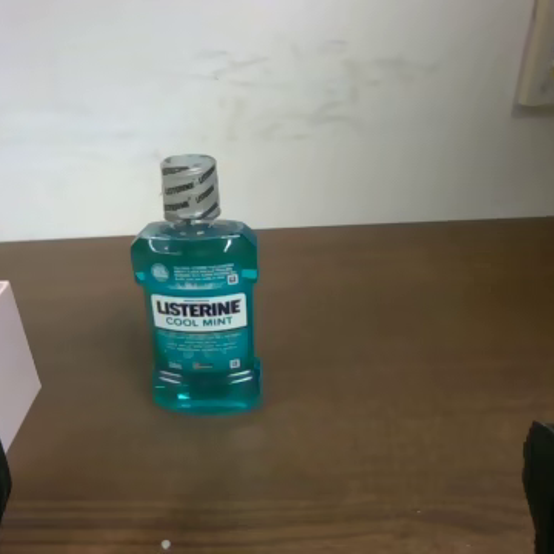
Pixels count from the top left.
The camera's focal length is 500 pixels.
Q1. Does the TCP fall short of the teal mouthwash bottle seen at (194, 251) after 300 millimeters along its heading?
A1. No

Q2. For alignment with the teal mouthwash bottle seen at (194, 251), what lateral step should the arm take, in mm?
A2. 32 millimeters to the left

